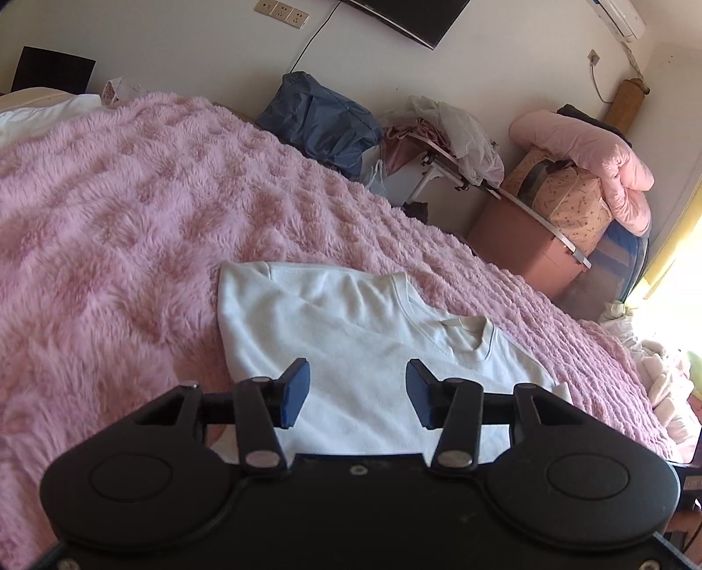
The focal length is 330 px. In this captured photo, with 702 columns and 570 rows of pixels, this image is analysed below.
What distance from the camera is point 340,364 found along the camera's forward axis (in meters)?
0.251

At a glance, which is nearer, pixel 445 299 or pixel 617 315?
pixel 445 299

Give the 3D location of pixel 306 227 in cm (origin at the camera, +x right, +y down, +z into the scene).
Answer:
(-7.1, -7.5, 41.3)

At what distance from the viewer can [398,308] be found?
1.207 feet

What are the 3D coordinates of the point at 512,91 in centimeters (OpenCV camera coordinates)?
(80.8, -104.2, 139.7)

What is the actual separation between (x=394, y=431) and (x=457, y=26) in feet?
5.742

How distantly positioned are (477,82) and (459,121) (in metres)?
0.464

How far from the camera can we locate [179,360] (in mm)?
176

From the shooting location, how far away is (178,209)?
0.286m

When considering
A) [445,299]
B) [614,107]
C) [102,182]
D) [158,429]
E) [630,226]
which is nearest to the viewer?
[158,429]

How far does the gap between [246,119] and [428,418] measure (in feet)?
4.752

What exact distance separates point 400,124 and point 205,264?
1.364 meters

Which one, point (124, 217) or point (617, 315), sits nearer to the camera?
point (124, 217)

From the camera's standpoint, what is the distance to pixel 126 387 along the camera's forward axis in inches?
5.45

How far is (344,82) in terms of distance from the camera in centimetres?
132.9

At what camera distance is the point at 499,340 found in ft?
1.509

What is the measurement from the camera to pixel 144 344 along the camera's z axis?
166 millimetres
